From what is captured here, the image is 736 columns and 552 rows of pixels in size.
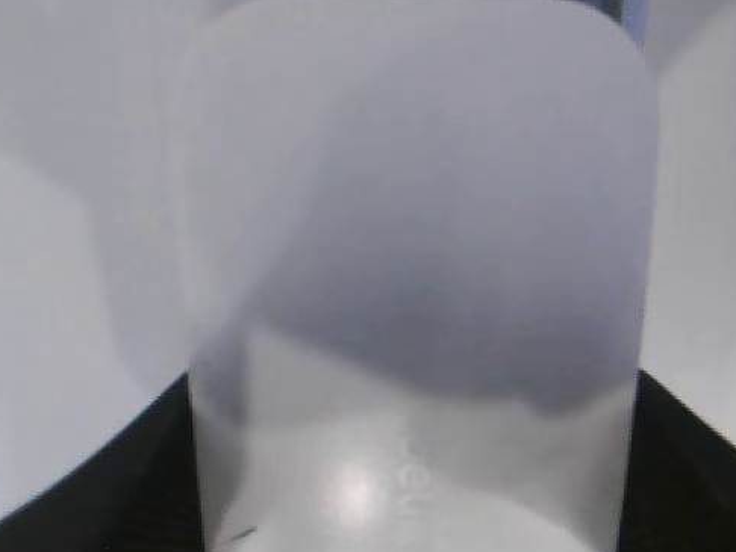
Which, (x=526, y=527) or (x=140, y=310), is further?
(x=140, y=310)

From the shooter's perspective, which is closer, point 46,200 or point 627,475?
point 627,475

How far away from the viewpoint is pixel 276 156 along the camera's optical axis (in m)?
0.092

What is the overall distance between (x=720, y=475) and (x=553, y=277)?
0.030 meters

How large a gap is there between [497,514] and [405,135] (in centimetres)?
5.4

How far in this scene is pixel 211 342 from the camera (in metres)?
0.099

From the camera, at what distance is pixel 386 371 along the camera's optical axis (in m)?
0.098

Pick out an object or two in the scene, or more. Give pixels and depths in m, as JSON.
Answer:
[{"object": "eraser", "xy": [415, 298], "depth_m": 0.096}]

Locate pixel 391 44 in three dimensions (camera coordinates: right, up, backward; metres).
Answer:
(0.003, 0.028, -0.089)

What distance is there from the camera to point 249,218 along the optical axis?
94 mm

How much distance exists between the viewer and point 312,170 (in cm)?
9.2

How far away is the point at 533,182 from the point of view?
9.2 centimetres

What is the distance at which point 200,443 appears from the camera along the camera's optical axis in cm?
10.4

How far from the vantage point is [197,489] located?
4.09 inches

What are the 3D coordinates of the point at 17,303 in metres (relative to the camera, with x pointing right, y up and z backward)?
(-0.082, -0.006, -0.182)

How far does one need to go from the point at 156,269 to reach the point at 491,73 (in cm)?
11.2
